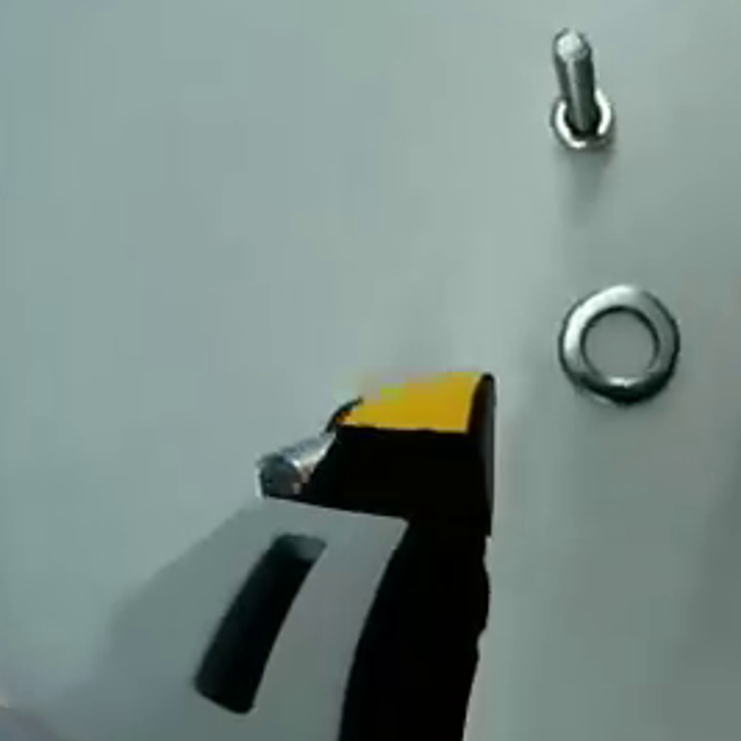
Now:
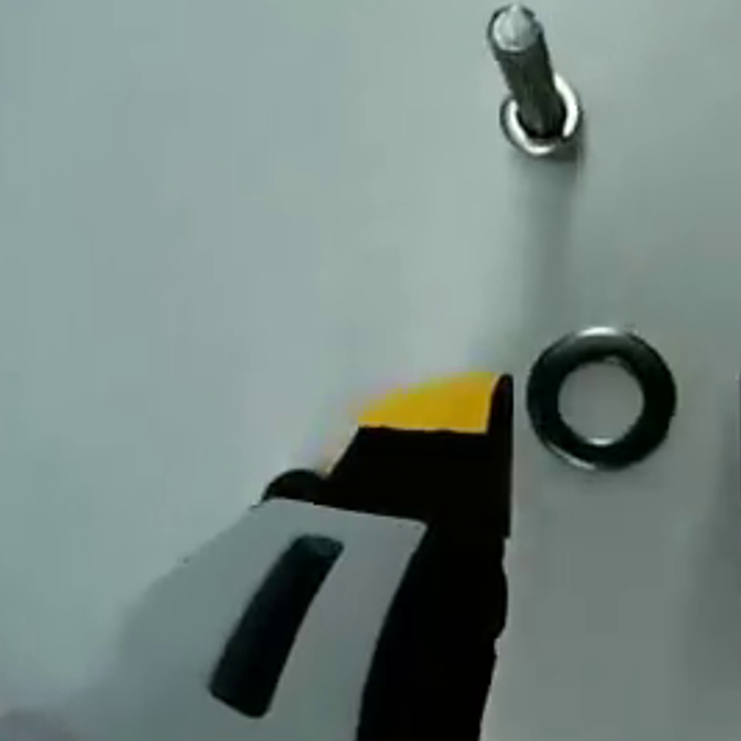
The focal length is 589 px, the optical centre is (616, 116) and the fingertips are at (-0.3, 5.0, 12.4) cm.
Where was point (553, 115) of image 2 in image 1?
[591, 117]
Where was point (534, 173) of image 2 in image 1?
[574, 164]
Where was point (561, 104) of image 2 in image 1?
[597, 108]
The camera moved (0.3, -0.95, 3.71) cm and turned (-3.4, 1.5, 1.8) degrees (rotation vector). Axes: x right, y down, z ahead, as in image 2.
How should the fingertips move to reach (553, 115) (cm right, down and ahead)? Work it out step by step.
Same point in image 1: (591, 117)
Lens distortion: small
With the camera's turn undone = (591, 117) rotated by (3.4, -1.5, -1.8) degrees = (575, 83)
Parallax in y = 83 − 115 = -32 px
Pixels from centre = 83 − 116 = -33 px
Depth = (focal length × move down − pixels from centre × move ahead) ÷ parallax = (589 × (-0.95) − (-33) × 3.71) ÷ (-32) = (-559.55 − (-122.43)) ÷ (-32) = -437.12 ÷ (-32) = 13.7 cm
Right of the camera = (x − centre x) × depth ÷ focal length = (553 − 616) × 13.7 ÷ 589 = -1.5 cm
Down from the camera = (y − centre y) × depth ÷ focal length = (115 − 116) × 13.7 ÷ 589 = 0.0 cm
Offset = (right, down, depth) − fingertips = (-1.5, 0.0, 13.7) − (-0.3, 5.0, 12.4) = (-1.2, -5.0, 1.3) cm
Between the fingers? no
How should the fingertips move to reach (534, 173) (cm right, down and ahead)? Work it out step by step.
Same point in image 1: (574, 164)
Lens distortion: small
With the camera's turn undone = (574, 164) rotated by (3.4, -1.5, -1.8) degrees = (560, 131)
Parallax in y = 131 − 173 = -42 px
Pixels from centre = 131 − 116 = 15 px
Depth = (focal length × move down − pixels from centre × move ahead) ÷ parallax = (589 × (-0.95) − 15 × 3.71) ÷ (-42) = (-559.55 − 55.65) ÷ (-42) = -615.2 ÷ (-42) = 14.6 cm
Right of the camera = (x − centre x) × depth ÷ focal length = (534 − 616) × 14.6 ÷ 589 = -2.0 cm
Down from the camera = (y − centre y) × depth ÷ focal length = (173 − 116) × 14.6 ÷ 589 = 1.4 cm
Offset = (right, down, depth) − fingertips = (-2.0, 1.4, 14.6) − (-0.3, 5.0, 12.4) = (-1.7, -3.6, 2.2) cm
Between the fingers? no
